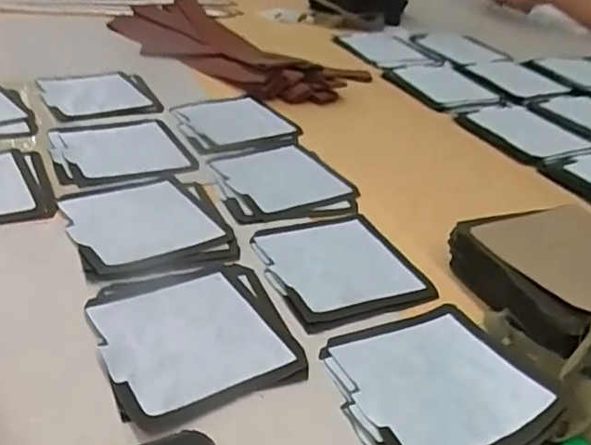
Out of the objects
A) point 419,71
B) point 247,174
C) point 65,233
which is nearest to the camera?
point 65,233

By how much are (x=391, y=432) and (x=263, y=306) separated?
139mm

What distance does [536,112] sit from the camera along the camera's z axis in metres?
0.90

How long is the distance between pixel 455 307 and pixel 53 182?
387 mm

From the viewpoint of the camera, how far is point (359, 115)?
805mm

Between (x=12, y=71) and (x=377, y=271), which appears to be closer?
(x=377, y=271)

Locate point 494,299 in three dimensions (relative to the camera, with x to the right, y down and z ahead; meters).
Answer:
(0.158, 0.062, 0.478)

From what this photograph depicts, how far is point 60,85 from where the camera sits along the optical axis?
77.1 cm

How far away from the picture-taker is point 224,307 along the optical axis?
17.35 inches

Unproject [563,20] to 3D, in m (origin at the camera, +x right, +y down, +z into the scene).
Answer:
(0.578, -0.435, 1.362)

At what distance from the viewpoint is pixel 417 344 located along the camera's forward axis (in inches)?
17.45

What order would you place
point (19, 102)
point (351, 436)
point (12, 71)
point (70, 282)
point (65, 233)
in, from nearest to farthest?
point (351, 436), point (70, 282), point (65, 233), point (19, 102), point (12, 71)

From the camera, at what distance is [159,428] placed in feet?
1.11

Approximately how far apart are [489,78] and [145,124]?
0.60 meters

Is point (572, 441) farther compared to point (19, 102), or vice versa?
point (19, 102)

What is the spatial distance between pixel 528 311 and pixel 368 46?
76.6cm

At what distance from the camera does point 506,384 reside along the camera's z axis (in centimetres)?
40.8

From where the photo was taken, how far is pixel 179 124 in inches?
27.36

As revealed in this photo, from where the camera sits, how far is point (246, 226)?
53.7 cm

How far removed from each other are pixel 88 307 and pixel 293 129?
0.40 meters

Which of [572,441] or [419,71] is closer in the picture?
[572,441]

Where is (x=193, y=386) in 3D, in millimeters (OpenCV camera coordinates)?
(-65, 105, 363)

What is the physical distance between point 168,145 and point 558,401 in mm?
461
